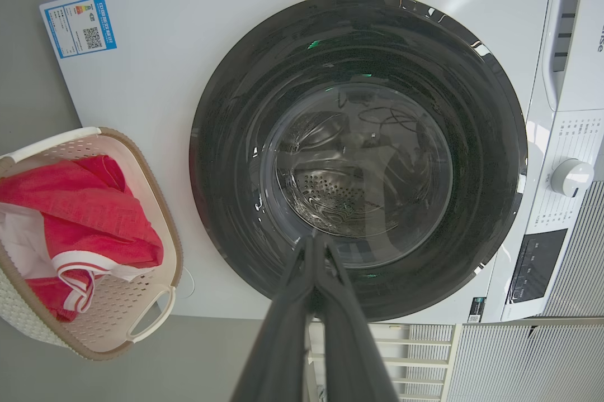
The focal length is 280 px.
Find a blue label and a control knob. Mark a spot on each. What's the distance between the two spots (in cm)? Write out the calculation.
Blue label: pixel (79, 26), depth ≈ 35.1 cm
Control knob: pixel (571, 177), depth ≈ 36.8 cm
Gap in the image plane ≈ 70.3 cm
Depth gap = 36.8 - 35.1 = 1.7 cm
Distance = sqrt(gap in the image plane^2 + depth gap^2) = sqrt(70.3^2 + 1.7^2) = 70.3 cm
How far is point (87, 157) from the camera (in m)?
0.358
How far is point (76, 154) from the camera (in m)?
0.334
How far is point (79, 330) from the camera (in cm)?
35.1
